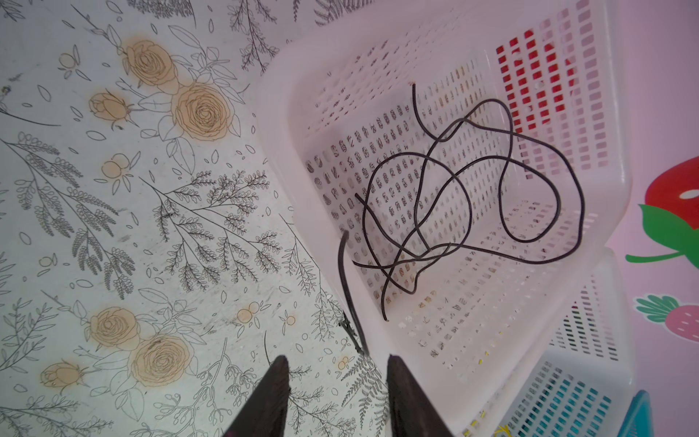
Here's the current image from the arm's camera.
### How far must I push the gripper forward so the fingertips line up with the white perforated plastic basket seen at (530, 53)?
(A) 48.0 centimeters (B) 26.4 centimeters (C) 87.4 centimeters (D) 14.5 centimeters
B

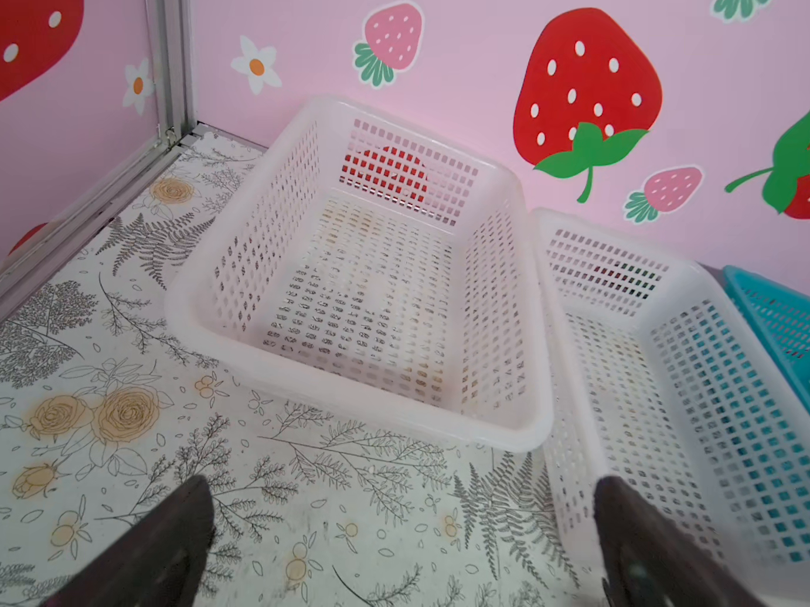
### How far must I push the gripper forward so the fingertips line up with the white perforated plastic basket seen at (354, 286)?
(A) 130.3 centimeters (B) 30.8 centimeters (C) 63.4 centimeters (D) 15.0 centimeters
B

